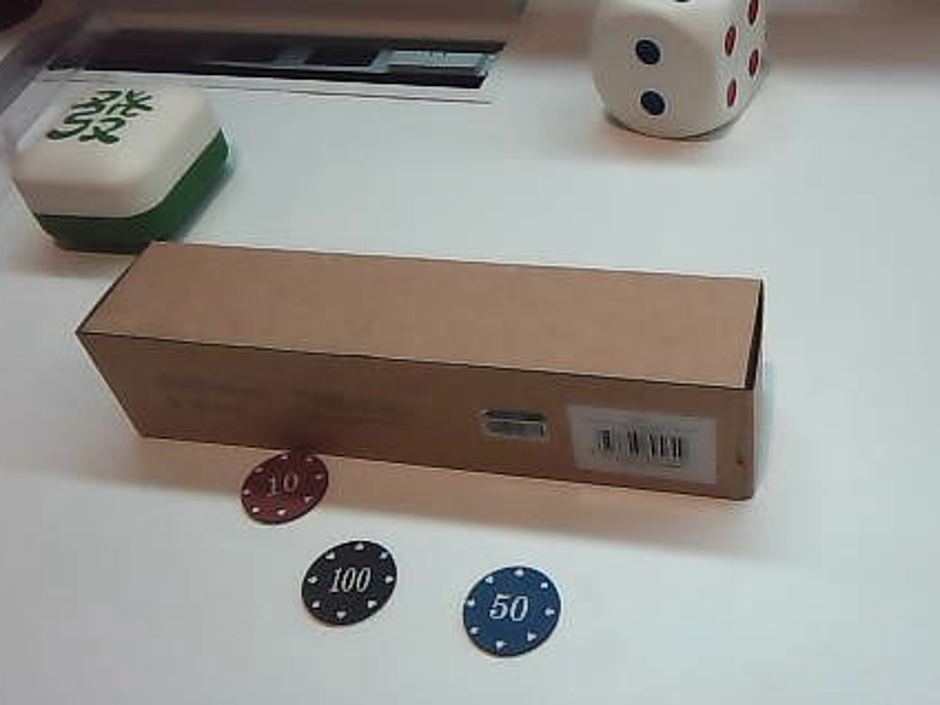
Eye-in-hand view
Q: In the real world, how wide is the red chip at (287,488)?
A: 4.0 cm
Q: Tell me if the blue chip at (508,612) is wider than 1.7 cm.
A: yes
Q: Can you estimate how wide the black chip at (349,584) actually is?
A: 3.9 cm
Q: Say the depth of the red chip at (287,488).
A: 45.0 cm
